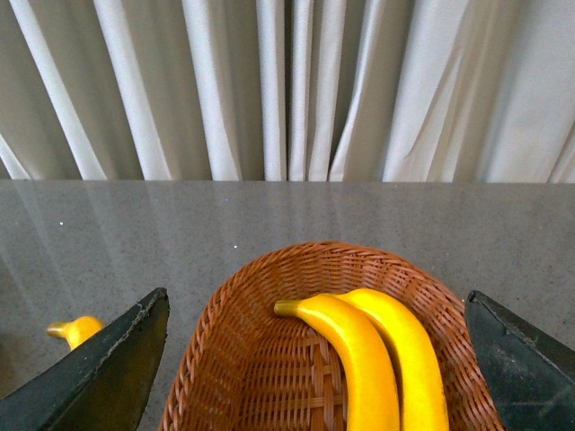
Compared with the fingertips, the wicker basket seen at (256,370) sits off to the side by 0.04 m to the left.
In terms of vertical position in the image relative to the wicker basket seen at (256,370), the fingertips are further up.
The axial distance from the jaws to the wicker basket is 0.14 m.
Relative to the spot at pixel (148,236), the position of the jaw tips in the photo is lower.
